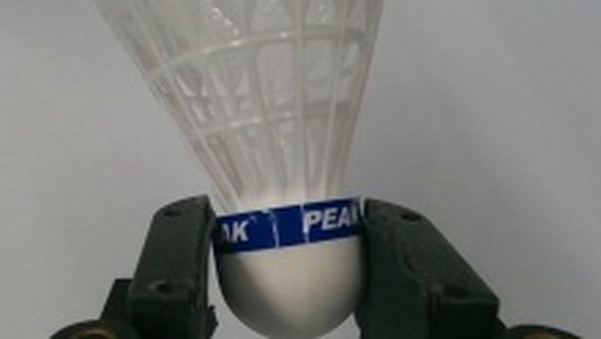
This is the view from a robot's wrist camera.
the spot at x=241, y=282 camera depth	4 inches.
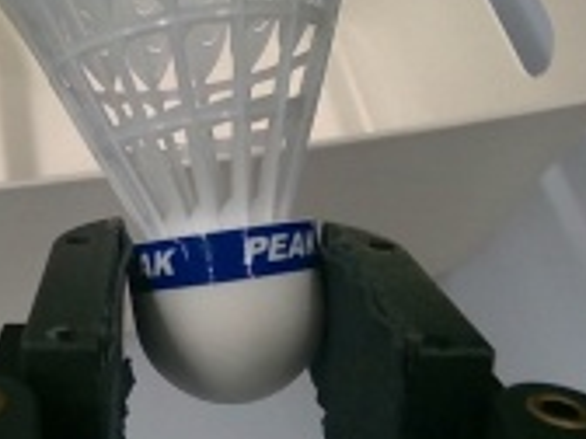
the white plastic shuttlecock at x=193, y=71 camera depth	3 inches.
